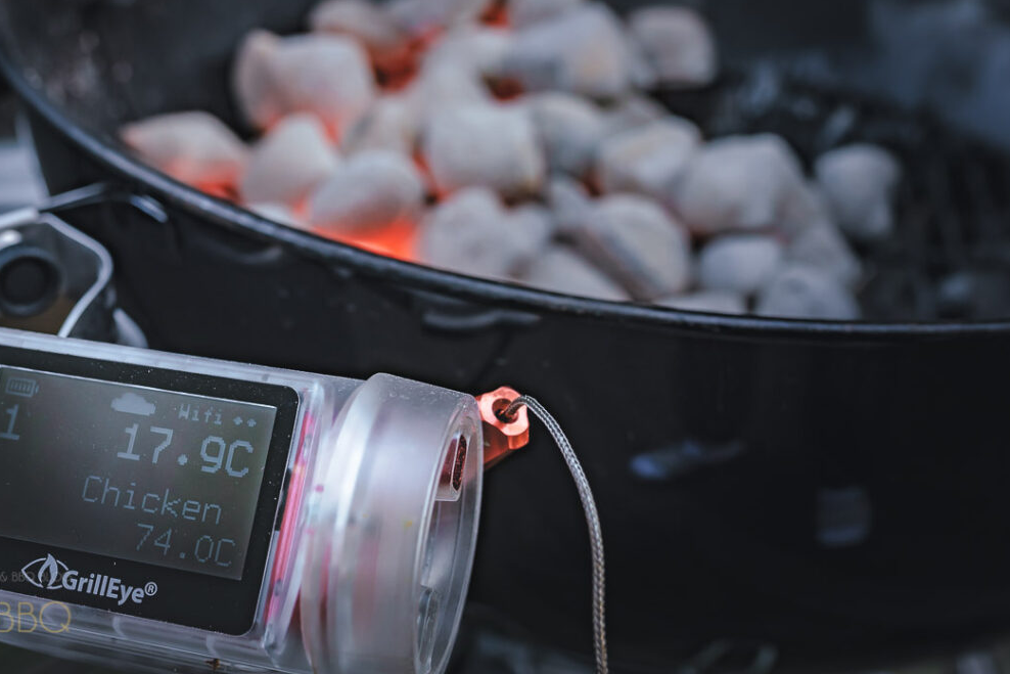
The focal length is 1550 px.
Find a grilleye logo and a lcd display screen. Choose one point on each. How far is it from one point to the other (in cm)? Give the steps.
Grilleye logo: at (83, 584), depth ≈ 30.5 cm
Lcd display screen: at (118, 469), depth ≈ 31.0 cm
Gap across the image ≈ 2.3 cm
Depth gap = 31.0 - 30.5 = 0.5 cm
Total distance = √(gap across the image² + depth gap²) = √(2.3² + 0.5²) = 2.4 cm
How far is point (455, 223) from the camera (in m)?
0.537
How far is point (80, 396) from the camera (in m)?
0.315
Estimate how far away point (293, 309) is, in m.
0.425
